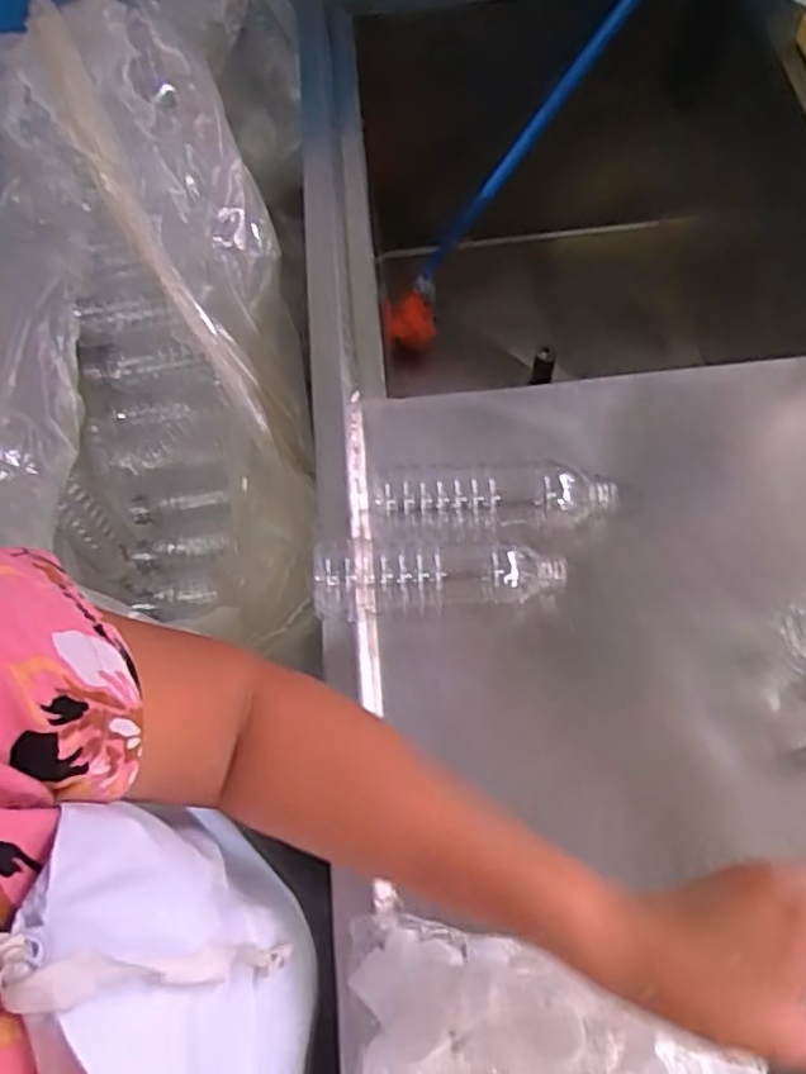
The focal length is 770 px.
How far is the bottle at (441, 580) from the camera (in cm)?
54.8
